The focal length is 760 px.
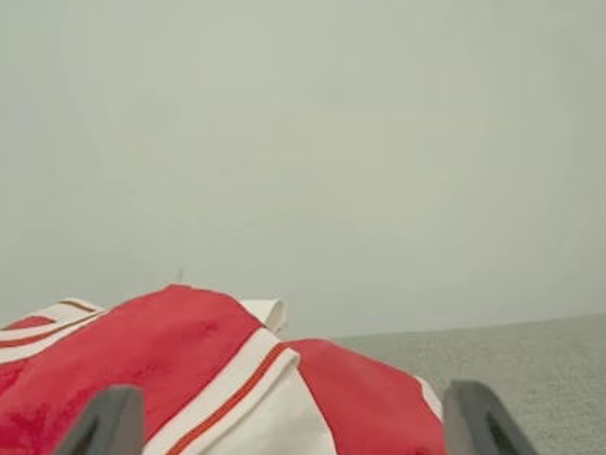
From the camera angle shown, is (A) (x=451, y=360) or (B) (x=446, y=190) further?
(B) (x=446, y=190)

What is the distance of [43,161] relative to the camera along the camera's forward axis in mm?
632

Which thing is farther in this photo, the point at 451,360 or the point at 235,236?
the point at 235,236

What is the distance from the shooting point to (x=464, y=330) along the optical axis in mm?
468

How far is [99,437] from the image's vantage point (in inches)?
3.72

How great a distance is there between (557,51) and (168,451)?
47.4 cm

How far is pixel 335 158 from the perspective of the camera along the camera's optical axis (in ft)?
2.023

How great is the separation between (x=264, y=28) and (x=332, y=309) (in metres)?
0.223

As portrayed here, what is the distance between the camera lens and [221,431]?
229 millimetres

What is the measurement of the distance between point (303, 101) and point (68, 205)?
0.209 meters

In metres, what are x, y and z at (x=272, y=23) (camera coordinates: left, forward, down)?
(0.023, 0.599, -0.146)

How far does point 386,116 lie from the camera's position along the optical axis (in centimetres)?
60.7

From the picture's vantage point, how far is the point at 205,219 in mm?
634

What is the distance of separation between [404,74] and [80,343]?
403 mm

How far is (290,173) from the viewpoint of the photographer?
62.2 cm

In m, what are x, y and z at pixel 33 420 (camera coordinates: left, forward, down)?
(0.085, 0.232, 0.060)

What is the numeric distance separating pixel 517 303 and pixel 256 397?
44.0 centimetres

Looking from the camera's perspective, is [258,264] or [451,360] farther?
[258,264]

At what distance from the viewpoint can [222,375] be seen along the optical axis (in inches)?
9.45

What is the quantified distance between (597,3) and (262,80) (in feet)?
0.816

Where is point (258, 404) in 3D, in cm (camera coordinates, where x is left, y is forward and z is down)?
(1.5, 23.7, 5.6)
